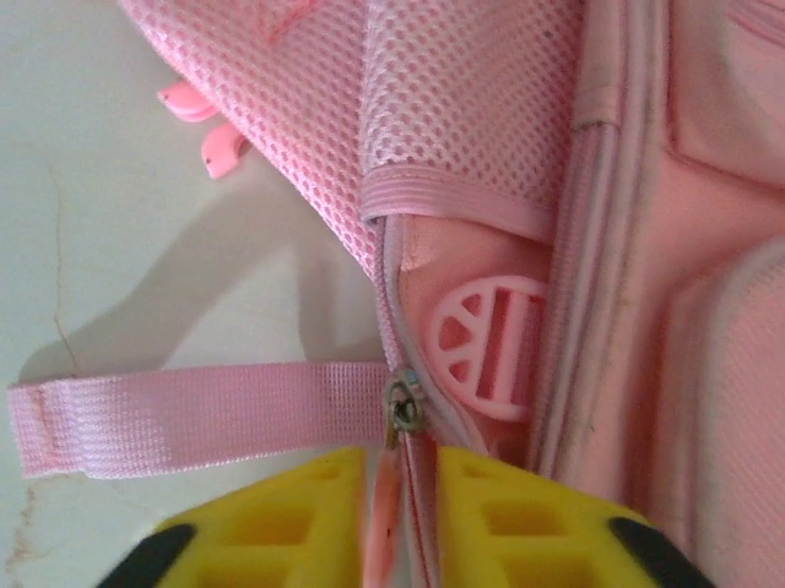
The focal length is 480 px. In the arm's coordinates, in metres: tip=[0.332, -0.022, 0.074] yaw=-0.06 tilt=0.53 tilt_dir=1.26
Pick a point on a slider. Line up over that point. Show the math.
Slider: at (402, 410)
Going straight down, the gripper lands at: (392, 449)
Gap right in the image ≈ 0.002 m
Gap up in the image ≈ 0.009 m
Image right, in the arm's axes = (cos(yaw), sin(yaw)) = (cos(-0.06), sin(-0.06)) = (0.998, -0.060)
Image up, in the arm's axes = (-sin(yaw), cos(yaw)) = (0.060, 0.998)
Move = gap right · image right + gap up · image up = 0.002 · (0.998, -0.060) + 0.009 · (0.060, 0.998) = (0.003, 0.009) m
Goal = tip + move = (0.332, -0.022) + (0.003, 0.009) = (0.335, -0.013) m
Distance to move = √(0.003² + 0.009²) = 0.009 m
Lined up before the move (within 0.02 m)? 0.009 < 0.02, so yes
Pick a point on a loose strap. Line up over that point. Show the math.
Loose strap: at (196, 420)
Going straight down, the gripper lands at: (392, 449)
Gap right in the image ≈ -0.050 m
Gap up in the image ≈ 0.002 m
Image right, in the arm's axes = (cos(yaw), sin(yaw)) = (cos(-0.06), sin(-0.06)) = (0.998, -0.060)
Image up, in the arm's axes = (-sin(yaw), cos(yaw)) = (0.060, 0.998)
Move = gap right · image right + gap up · image up = -0.050 · (0.998, -0.060) + 0.002 · (0.060, 0.998) = (-0.050, 0.005) m
Goal = tip + move = (0.332, -0.022) + (-0.050, 0.005) = (0.282, -0.017) m
Distance to move = √((-0.050)² + 0.005²) = 0.050 m
Lined up before the move (within 0.02 m)? 0.050 ≥ 0.02, so no
